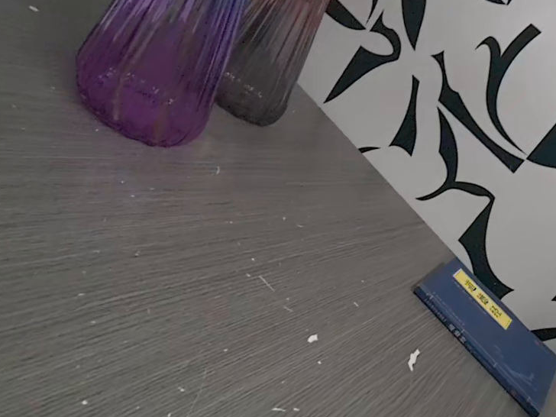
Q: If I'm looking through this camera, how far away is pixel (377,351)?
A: roughly 43.2 cm
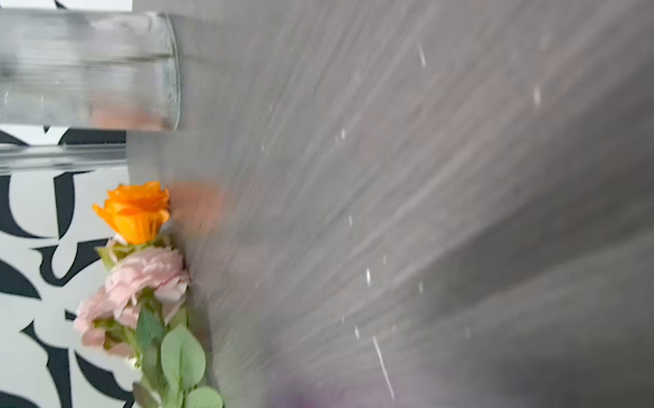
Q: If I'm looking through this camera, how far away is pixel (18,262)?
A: roughly 84.4 cm
